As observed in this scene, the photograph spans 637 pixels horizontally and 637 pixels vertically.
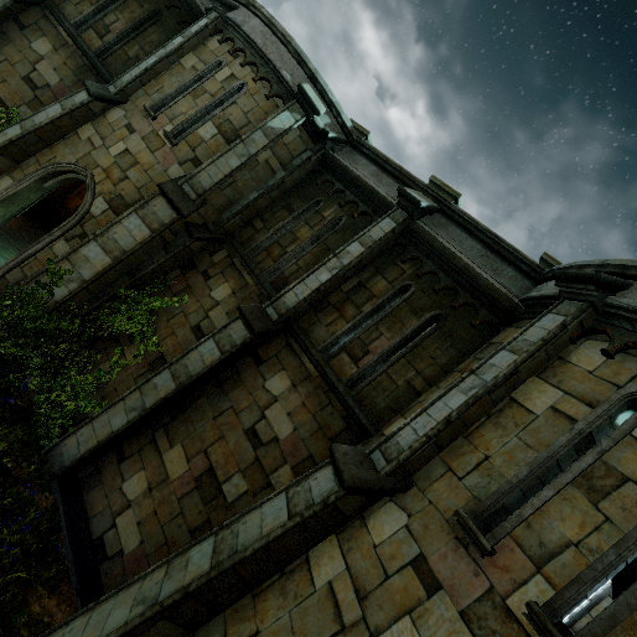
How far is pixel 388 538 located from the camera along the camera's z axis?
16.5 feet

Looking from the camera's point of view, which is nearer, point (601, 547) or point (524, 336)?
point (601, 547)

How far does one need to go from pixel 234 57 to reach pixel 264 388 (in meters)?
8.99

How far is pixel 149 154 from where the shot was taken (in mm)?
10388

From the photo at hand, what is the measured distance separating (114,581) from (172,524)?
1.32 metres

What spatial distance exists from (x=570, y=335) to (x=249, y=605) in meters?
5.64

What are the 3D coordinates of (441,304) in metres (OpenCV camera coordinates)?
(2.58, -0.32, 8.27)

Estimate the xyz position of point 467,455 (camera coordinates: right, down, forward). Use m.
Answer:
(1.96, 1.78, 5.29)

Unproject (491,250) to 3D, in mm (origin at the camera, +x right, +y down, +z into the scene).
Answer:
(3652, -1443, 8301)

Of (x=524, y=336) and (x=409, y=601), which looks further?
(x=524, y=336)

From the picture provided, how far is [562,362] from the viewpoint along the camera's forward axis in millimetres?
5506

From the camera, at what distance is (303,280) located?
29.8 ft

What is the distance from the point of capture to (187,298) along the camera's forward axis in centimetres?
1028

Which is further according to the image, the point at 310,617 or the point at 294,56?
the point at 294,56

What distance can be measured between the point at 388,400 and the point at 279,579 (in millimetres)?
3547

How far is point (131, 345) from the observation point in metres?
9.96

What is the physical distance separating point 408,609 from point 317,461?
3409 mm

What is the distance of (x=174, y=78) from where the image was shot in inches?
425

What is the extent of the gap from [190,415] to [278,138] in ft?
24.0

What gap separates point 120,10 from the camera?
12.0m

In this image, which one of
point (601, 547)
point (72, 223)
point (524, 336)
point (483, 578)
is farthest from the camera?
point (72, 223)

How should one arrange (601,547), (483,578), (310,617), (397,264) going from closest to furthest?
1. (601,547)
2. (483,578)
3. (310,617)
4. (397,264)

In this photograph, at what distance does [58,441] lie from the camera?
8.53 metres
